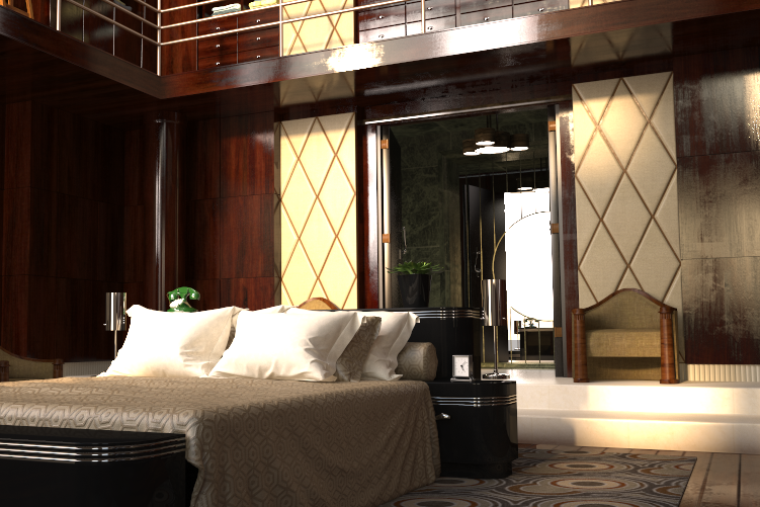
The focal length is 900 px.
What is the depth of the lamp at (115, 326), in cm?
429.5
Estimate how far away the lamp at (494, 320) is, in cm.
351.4
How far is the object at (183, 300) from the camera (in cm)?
443.1
